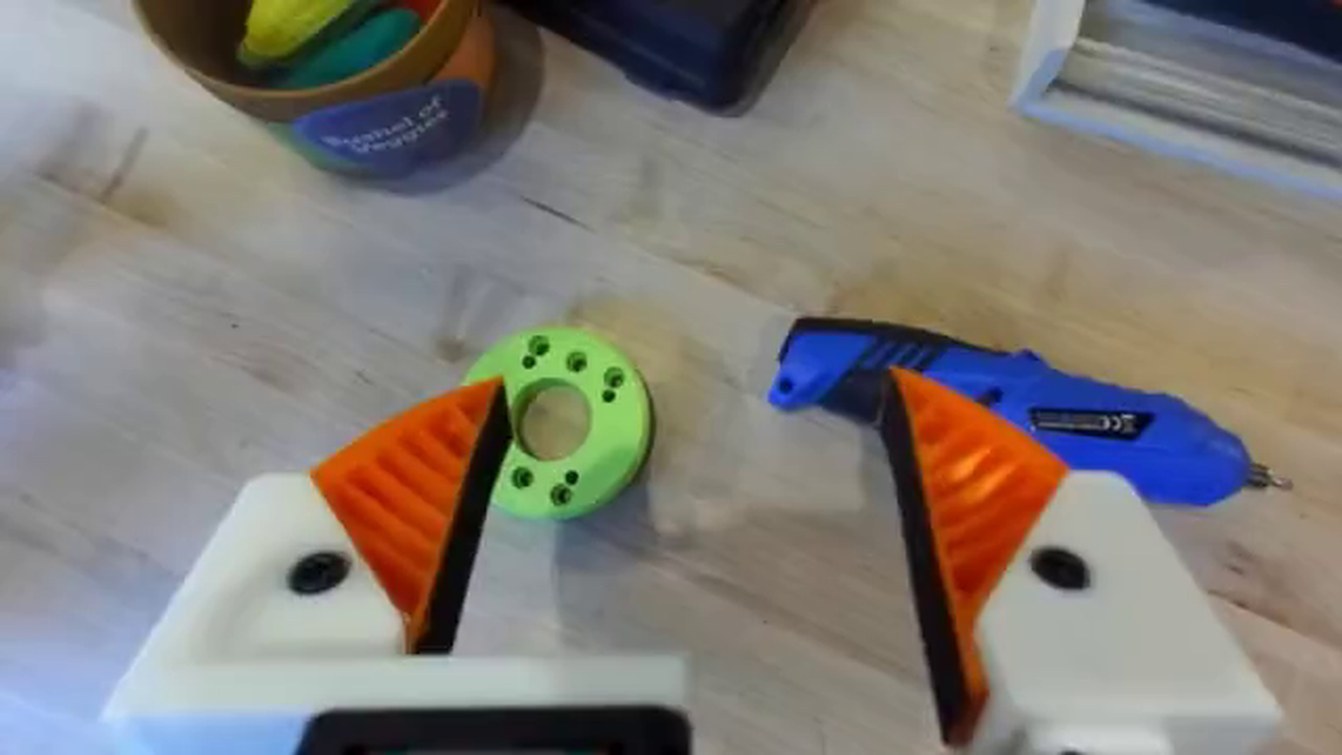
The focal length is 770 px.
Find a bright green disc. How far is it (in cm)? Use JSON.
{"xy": [552, 357], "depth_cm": 35.2}
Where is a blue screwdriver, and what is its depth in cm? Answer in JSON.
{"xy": [1135, 433], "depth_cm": 31.3}
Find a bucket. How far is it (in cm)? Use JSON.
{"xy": [374, 124], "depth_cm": 32.8}
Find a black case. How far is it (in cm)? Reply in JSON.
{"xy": [697, 49], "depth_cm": 34.8}
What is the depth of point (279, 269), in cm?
38.4
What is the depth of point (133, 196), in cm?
39.4
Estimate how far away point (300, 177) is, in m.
0.394
